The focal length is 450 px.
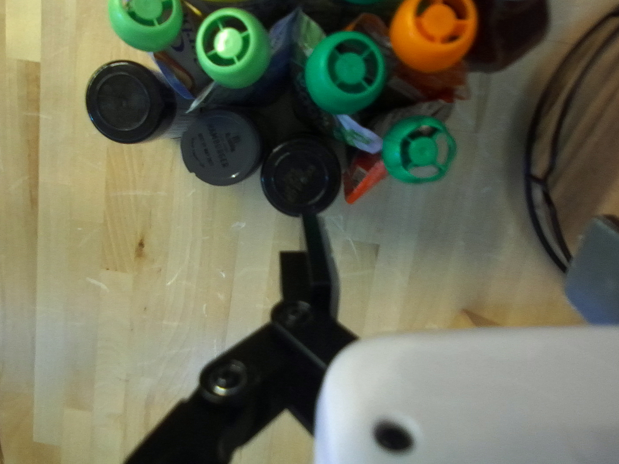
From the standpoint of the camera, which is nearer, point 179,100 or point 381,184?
point 179,100

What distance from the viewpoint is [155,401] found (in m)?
0.399

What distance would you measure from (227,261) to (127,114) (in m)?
0.162

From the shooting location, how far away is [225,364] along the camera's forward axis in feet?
0.344

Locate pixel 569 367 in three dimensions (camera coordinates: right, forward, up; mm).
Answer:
(47, 87, -24)

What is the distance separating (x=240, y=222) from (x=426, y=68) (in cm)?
20.8

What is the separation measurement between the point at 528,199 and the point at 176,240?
10.57 inches

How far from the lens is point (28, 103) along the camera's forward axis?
33.8cm

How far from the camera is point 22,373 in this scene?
1.289 ft

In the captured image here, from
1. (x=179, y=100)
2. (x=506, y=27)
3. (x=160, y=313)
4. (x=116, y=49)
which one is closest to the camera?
(x=506, y=27)

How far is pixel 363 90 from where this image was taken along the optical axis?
0.612 ft

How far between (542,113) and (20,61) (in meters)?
0.387

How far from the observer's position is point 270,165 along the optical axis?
0.800ft

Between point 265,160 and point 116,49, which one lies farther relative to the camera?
point 116,49

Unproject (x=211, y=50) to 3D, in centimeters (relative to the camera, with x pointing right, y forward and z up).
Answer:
(-4.3, 19.4, 8.0)

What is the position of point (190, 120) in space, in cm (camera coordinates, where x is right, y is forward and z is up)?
(-6.7, 24.8, 6.3)

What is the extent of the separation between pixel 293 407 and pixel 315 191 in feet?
0.478

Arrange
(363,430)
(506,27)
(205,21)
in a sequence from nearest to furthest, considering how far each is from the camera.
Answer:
1. (363,430)
2. (205,21)
3. (506,27)

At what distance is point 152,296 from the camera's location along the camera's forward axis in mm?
376

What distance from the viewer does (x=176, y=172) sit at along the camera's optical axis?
35.1cm

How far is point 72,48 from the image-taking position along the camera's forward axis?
1.079 ft

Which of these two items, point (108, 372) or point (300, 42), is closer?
point (300, 42)

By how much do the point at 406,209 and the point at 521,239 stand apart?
0.091 m
